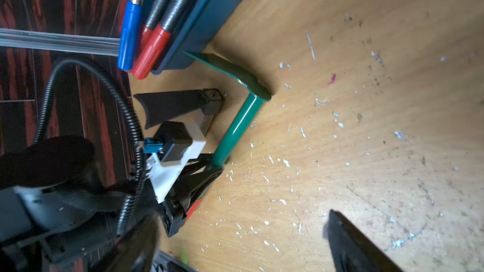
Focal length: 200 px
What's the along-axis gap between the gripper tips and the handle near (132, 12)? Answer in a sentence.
The gripper's remaining advance to be level with the handle near (132, 12) is 292 mm.
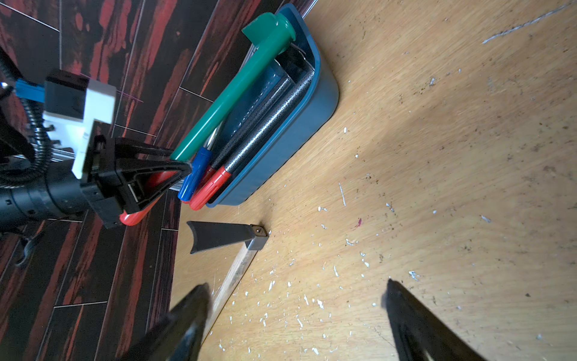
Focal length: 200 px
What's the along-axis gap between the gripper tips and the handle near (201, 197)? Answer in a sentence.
The gripper's remaining advance to be level with the handle near (201, 197) is 283 mm.
